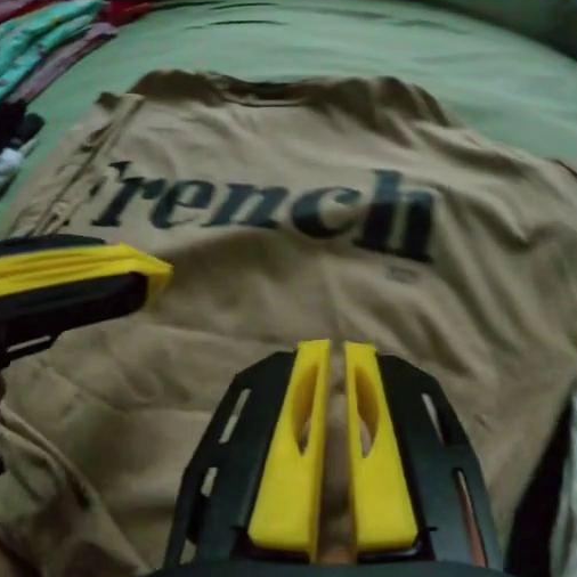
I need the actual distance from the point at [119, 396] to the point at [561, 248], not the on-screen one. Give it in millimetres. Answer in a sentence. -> The distance from the point at [119, 396] to the point at [561, 248] is 338 mm.
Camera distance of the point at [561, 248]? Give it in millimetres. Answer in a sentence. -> The distance between the lens and the point at [561, 248] is 181 mm.
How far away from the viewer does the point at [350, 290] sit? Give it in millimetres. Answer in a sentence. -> The distance between the lens and the point at [350, 290] is 220 mm.
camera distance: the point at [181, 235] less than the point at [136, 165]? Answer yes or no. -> Yes
